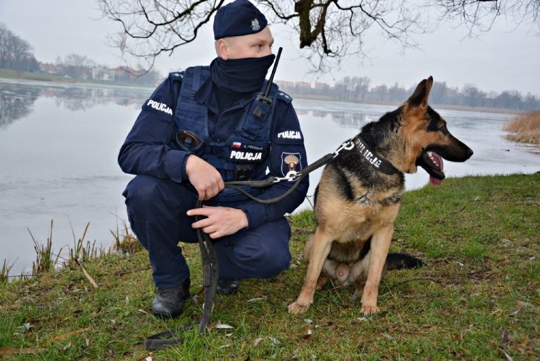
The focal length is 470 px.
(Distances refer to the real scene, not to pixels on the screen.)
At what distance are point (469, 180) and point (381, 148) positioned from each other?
6.22m

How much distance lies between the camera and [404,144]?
338 cm

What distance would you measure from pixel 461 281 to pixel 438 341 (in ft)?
4.02

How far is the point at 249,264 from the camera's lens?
10.4 ft

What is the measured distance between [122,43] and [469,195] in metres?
7.41

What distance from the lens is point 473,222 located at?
549cm

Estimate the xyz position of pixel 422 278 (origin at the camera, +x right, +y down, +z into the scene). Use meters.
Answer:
(1.23, 0.79, 3.78)

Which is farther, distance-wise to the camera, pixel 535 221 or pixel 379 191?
pixel 535 221

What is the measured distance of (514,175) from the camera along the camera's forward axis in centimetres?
892

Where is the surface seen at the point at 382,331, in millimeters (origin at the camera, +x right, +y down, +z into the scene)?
(690, 925, 2863)

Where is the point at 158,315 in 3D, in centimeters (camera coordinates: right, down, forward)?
(-77, 93, 322)

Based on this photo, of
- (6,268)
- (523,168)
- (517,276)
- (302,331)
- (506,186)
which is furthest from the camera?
(523,168)

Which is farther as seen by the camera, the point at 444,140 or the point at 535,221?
the point at 535,221

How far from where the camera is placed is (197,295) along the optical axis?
361 cm

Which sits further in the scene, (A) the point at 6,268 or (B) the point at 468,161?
(B) the point at 468,161

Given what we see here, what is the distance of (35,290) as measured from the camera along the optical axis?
418 centimetres

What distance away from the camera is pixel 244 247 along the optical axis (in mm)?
3123

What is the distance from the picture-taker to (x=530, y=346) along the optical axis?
2338 mm

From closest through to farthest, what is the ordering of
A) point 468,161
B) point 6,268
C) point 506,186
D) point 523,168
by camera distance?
point 6,268 → point 506,186 → point 523,168 → point 468,161

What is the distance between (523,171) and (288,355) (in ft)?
30.0

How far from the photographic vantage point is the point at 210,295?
295cm

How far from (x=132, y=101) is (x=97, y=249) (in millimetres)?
19324

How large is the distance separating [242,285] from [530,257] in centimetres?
254
